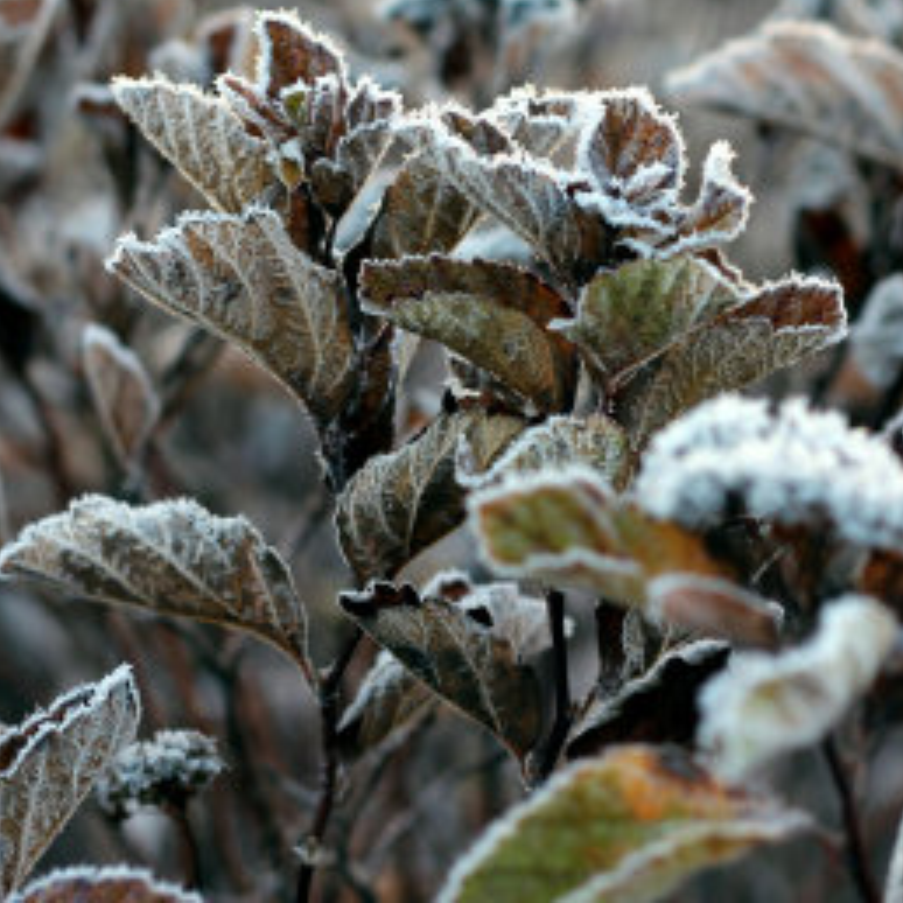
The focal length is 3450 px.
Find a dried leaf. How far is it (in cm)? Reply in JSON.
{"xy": [166, 565], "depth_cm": 48.1}
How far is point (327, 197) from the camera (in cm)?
48.5
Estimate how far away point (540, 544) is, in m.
0.418
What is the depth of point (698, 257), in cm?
46.3
